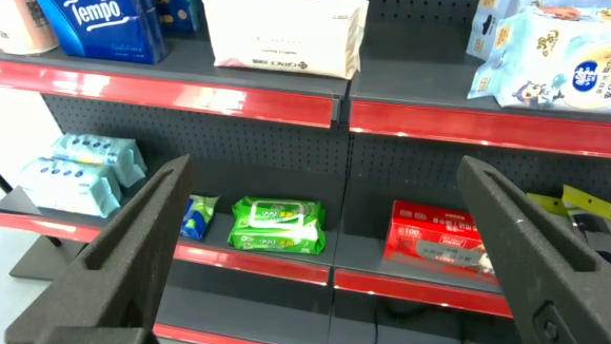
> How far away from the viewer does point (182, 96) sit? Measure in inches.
18.6 in
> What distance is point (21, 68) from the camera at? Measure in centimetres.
50.1 cm
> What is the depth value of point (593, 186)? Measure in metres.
0.742 m
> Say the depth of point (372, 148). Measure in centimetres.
77.0 cm
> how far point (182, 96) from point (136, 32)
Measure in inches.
4.3 in
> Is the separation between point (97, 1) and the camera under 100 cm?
yes
